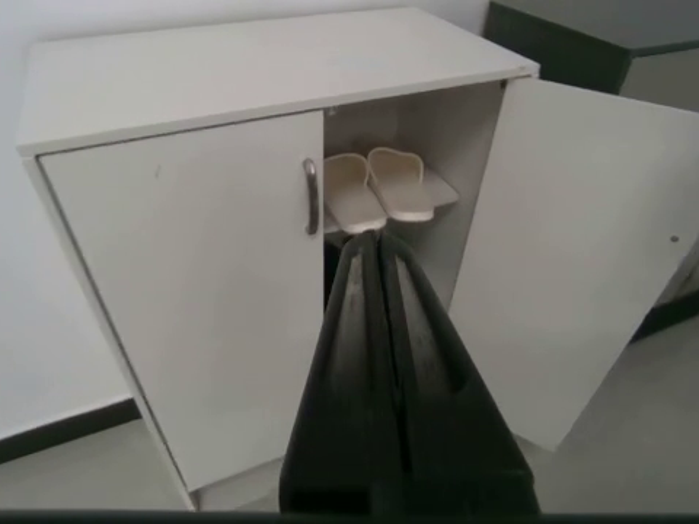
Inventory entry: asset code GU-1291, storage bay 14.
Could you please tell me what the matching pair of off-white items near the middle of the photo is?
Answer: A pair of slippers
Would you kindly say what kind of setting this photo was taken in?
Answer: Indoors, in a room with a grey floor
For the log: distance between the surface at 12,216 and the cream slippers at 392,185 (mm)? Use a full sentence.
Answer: Taking depth into account, the surface at 12,216 and the cream slippers at 392,185 are 517 mm apart.
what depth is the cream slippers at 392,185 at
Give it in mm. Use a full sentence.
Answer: The z-distance from the camera to the cream slippers at 392,185 is 661 mm.
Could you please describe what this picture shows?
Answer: A dark gripper points towards a white cabinet with its right door open, showing a pair of off-white slippers on a shelf inside.
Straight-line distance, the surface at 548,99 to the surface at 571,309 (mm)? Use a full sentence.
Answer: The straight-line distance between the surface at 548,99 and the surface at 571,309 is 281 mm.
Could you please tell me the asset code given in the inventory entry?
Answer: The asset code is GU-1291.
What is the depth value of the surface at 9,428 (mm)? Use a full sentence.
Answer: In camera coordinates, the surface at 9,428 has a depth of 856 mm.
